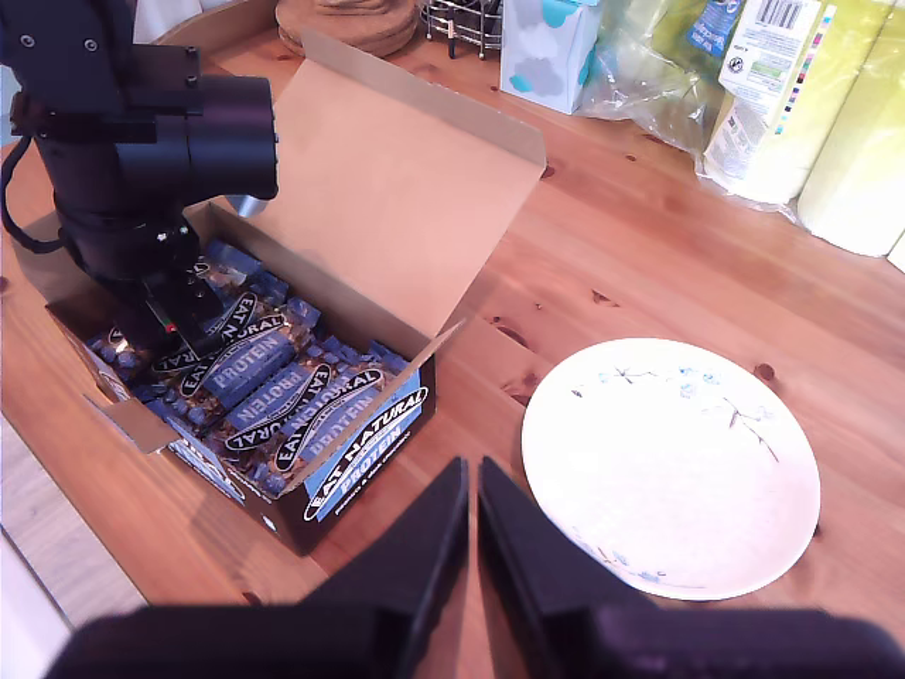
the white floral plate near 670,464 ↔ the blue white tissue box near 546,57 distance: 48.6 cm
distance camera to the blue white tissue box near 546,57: 71.7 cm
